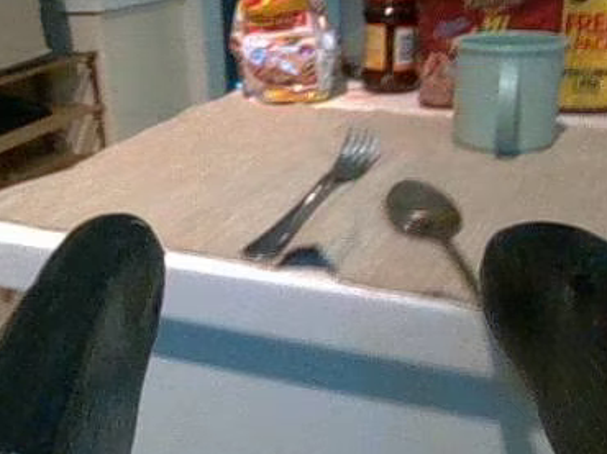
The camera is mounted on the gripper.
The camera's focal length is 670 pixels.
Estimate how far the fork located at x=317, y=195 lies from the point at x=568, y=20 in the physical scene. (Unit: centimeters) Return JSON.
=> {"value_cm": 30.6}
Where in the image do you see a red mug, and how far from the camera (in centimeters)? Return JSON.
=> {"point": null, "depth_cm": null}
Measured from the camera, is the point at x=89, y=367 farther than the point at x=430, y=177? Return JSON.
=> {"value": false}
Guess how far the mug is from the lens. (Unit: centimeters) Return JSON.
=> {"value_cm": 48.0}
